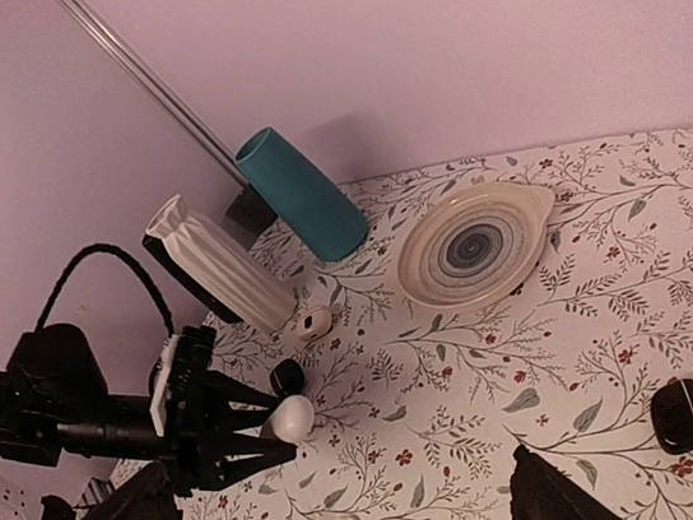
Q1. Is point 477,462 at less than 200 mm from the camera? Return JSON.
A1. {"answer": false}

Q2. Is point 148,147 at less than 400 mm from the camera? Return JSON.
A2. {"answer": false}

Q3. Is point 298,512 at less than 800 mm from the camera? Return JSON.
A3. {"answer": true}

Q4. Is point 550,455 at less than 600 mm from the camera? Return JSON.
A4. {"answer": true}

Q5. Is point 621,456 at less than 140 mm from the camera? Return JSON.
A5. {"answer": false}

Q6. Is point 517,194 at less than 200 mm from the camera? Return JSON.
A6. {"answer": false}

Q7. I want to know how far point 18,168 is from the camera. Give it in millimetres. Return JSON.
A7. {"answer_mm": 638}

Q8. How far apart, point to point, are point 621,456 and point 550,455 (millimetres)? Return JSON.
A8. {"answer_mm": 57}

